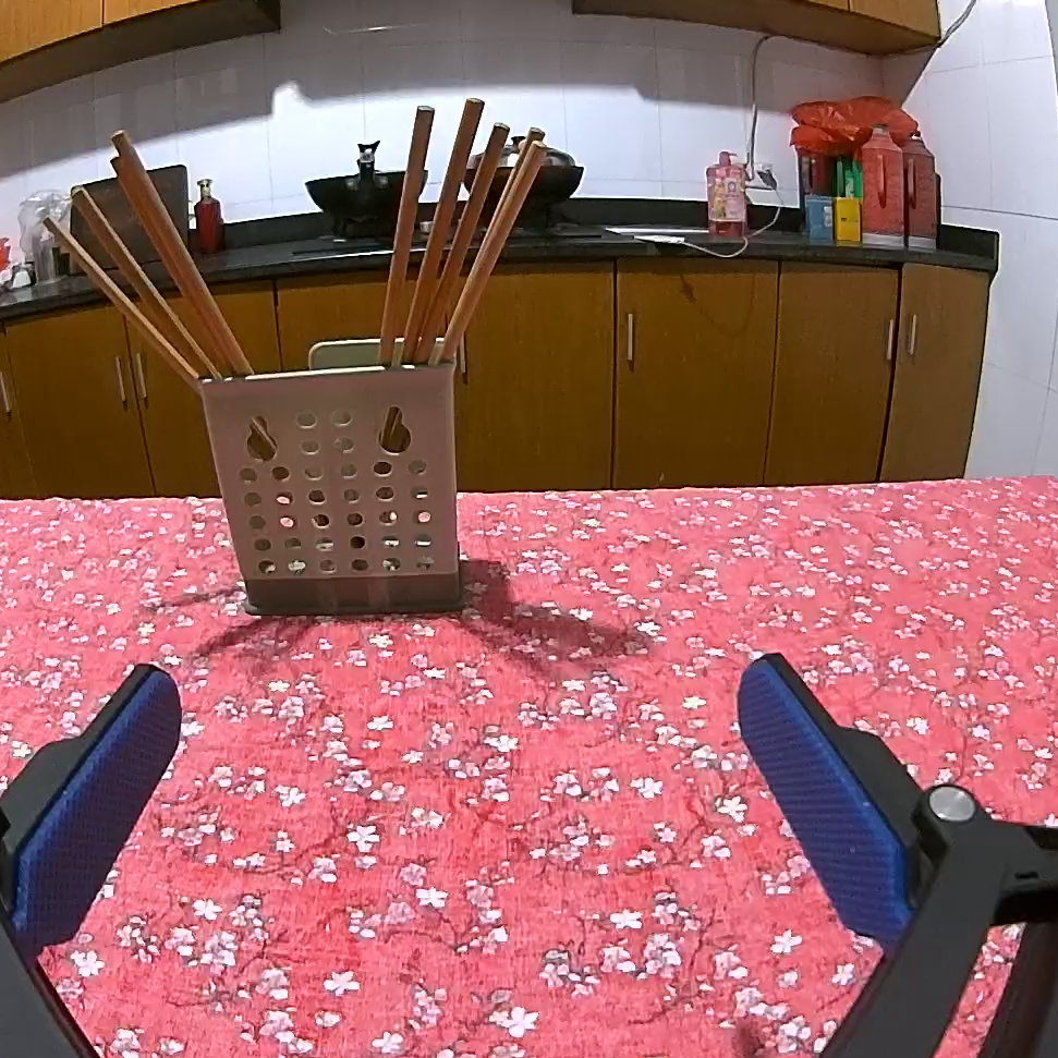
Prompt: Can I get the width of the perforated metal utensil holder near x=343, y=524, in cm? Tell me briefly.
Response: I'd estimate 12.8 cm.

Prompt: Tell me how far into the scene the perforated metal utensil holder near x=343, y=524 sits, measured from the camera. Report lengths in cm. Tell me briefly.
Response: About 36.0 cm from the camera.

Prompt: I'd like the distance from the camera to the chopstick near x=386, y=356. Report lengths in cm. Tell me briefly.
Response: I'd estimate 32.0 cm.

